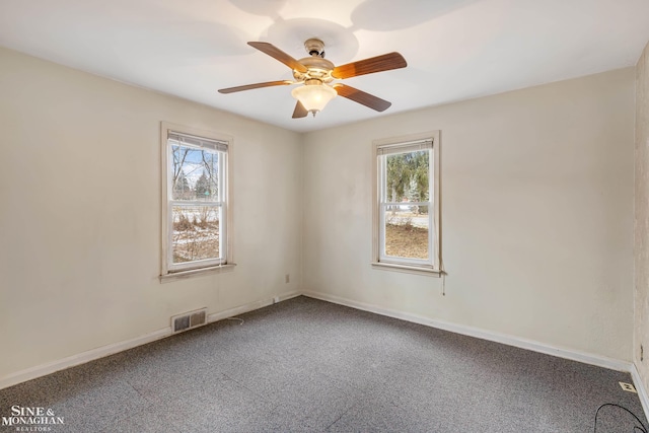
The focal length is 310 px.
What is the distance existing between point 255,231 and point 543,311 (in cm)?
326

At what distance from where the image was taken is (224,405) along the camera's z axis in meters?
2.09

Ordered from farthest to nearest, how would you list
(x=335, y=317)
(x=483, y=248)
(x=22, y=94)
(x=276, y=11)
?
1. (x=335, y=317)
2. (x=483, y=248)
3. (x=22, y=94)
4. (x=276, y=11)

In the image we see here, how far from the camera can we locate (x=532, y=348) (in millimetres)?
2916

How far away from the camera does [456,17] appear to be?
1883 mm

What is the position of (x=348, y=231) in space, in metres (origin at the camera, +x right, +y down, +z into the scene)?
(0.33, 0.21, 4.25)

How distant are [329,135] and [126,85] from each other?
2.45 meters

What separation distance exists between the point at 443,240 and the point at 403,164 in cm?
105

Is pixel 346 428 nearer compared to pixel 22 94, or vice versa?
pixel 346 428

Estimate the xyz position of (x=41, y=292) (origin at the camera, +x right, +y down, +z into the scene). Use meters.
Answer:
(-2.21, 0.59, 2.43)

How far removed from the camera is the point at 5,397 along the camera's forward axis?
2154 mm

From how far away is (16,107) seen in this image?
2.32 metres

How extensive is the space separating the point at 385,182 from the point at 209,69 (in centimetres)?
236

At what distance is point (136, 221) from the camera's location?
117 inches

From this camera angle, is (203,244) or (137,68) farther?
(203,244)

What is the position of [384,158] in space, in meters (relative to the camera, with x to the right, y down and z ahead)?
(0.77, -0.74, 3.96)

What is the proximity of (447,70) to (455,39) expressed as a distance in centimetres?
49

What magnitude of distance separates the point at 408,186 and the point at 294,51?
2.12m

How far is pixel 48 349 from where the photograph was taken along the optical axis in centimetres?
246

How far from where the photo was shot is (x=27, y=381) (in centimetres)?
234

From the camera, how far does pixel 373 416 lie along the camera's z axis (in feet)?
6.55

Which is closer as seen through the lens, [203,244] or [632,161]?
[632,161]

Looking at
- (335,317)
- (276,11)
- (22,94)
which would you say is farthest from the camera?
(335,317)
